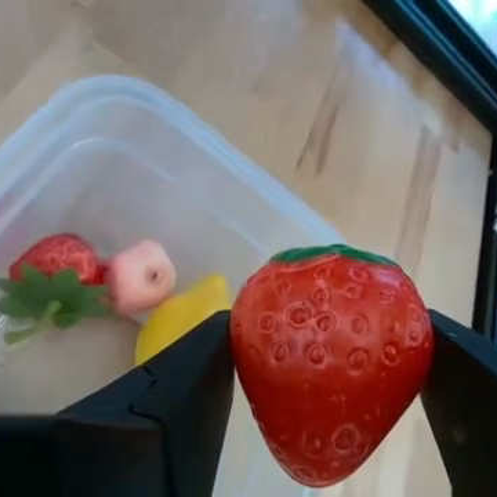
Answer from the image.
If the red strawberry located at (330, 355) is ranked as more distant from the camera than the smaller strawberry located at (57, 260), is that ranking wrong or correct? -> wrong
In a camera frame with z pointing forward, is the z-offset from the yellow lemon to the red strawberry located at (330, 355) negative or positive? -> negative
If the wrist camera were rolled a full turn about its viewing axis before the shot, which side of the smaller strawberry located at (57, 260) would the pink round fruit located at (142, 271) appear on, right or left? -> right
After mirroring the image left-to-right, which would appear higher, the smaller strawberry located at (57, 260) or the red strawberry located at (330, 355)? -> the smaller strawberry
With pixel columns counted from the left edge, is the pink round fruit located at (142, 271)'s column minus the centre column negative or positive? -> negative
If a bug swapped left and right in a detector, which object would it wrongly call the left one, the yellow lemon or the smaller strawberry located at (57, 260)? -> the yellow lemon
